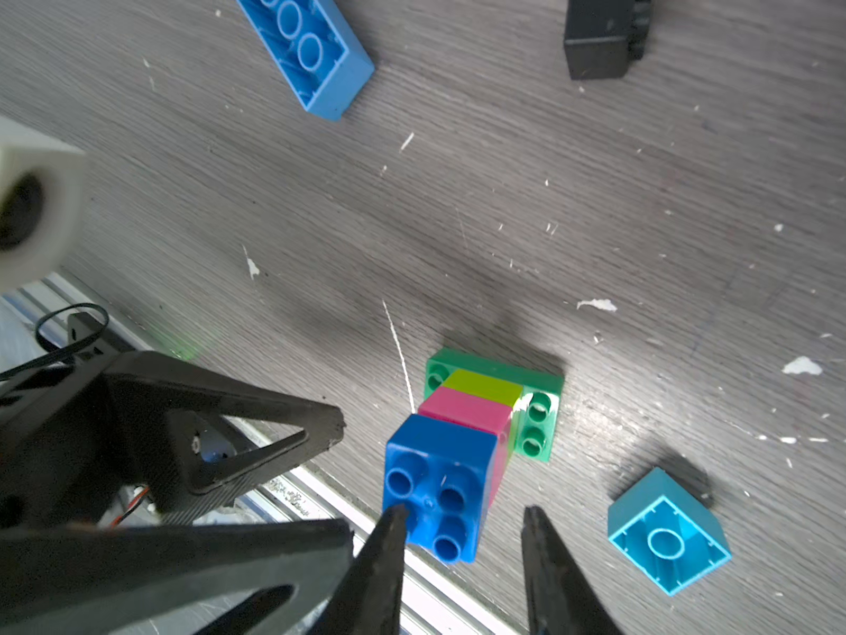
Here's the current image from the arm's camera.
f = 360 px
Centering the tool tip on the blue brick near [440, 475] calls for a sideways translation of 10 millimetres to the left.
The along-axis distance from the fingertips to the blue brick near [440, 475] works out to 17 millimetres.
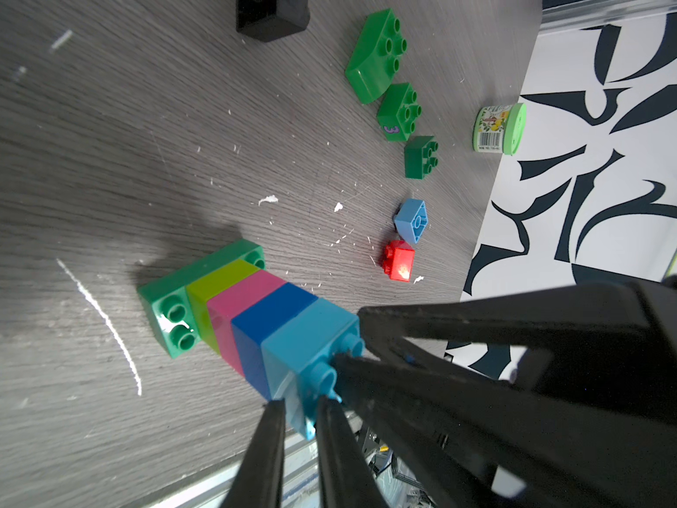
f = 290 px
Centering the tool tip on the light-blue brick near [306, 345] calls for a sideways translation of 3 millimetres to the right.
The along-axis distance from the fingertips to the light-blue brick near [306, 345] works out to 12 millimetres.
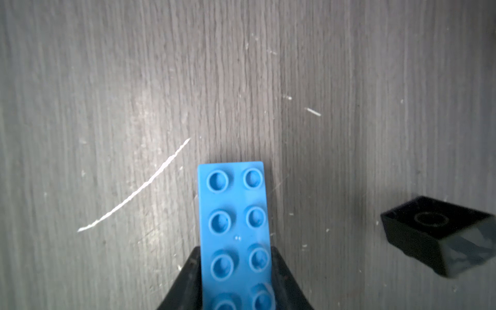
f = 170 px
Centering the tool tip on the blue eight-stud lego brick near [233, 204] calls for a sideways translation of 3 millimetres to the left.
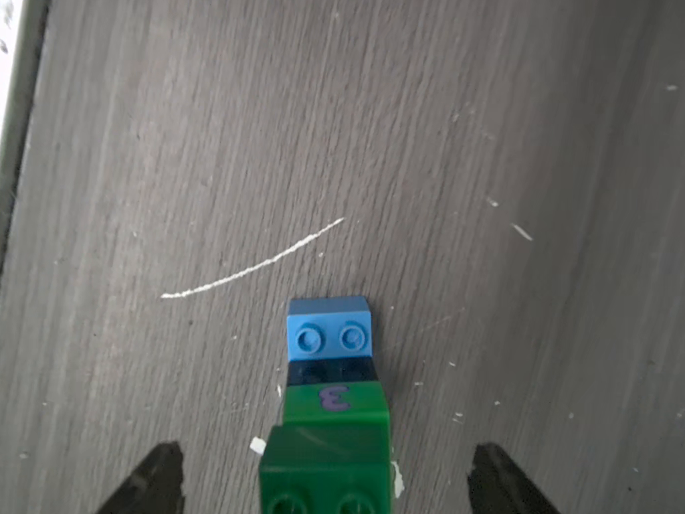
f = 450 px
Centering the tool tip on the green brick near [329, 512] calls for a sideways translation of 2 millimetres to the left.
